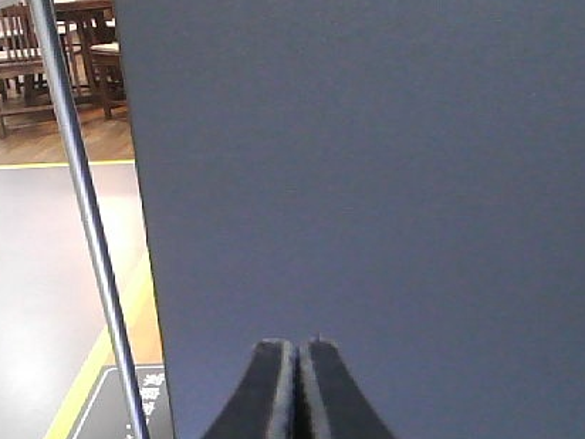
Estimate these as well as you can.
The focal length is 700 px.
Q1. From this vantage point, how far off is the fridge at (411, 182), in meters?
A1. 0.535

Q2. Is the point at (74, 166) less than 1 m from the camera?
A2. Yes.

Q3. Which is further off, the point at (44, 405) or the point at (452, 138)?
A3. point at (44, 405)

Q4. Can you see whether the point at (60, 61) or the point at (145, 199) is farther from the camera?
A4. point at (60, 61)

